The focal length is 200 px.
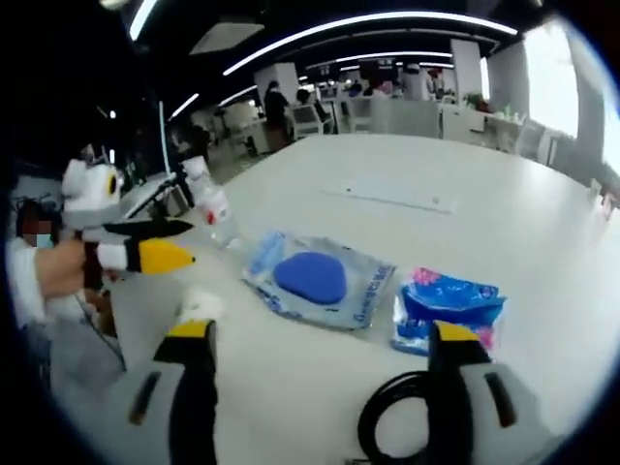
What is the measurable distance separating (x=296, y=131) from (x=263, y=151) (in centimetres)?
158.4

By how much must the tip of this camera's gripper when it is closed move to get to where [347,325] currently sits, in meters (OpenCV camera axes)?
(0.020, 0.045, 0.080)

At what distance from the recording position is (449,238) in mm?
286

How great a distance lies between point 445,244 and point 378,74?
10.593ft

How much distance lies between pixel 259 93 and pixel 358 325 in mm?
6045

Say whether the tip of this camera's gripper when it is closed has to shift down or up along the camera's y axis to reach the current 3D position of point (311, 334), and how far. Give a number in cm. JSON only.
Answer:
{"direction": "down", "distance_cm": 6.2}

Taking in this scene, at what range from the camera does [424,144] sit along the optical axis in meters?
0.670

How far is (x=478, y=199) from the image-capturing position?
347 mm

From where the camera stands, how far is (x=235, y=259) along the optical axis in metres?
0.355

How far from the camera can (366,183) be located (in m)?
0.478

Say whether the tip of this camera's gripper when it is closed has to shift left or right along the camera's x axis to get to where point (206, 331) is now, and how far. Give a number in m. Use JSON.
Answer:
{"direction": "left", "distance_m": 0.070}

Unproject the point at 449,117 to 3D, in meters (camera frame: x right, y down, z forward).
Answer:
(1.741, -1.574, 1.957)

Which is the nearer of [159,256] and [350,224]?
[159,256]

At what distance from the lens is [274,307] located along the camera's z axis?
0.253 meters

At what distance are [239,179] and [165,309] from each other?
1.836 feet

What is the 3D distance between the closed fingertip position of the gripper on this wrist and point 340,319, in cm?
10.0

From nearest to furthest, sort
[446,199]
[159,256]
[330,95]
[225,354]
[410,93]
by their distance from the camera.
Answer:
[159,256] → [225,354] → [446,199] → [410,93] → [330,95]

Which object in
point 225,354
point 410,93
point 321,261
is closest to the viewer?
point 225,354

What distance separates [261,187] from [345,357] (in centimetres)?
53.8

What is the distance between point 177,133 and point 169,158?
17.528ft

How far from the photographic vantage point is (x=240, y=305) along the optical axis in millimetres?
270

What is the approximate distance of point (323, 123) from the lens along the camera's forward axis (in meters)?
2.602

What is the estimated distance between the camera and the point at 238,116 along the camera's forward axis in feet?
15.024

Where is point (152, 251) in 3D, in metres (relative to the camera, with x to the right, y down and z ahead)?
(-0.128, 0.012, 0.118)

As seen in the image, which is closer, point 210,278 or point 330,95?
point 210,278

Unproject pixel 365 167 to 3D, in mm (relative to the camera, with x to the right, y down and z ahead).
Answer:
(138, -200, 560)

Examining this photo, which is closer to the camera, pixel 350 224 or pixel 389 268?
pixel 389 268
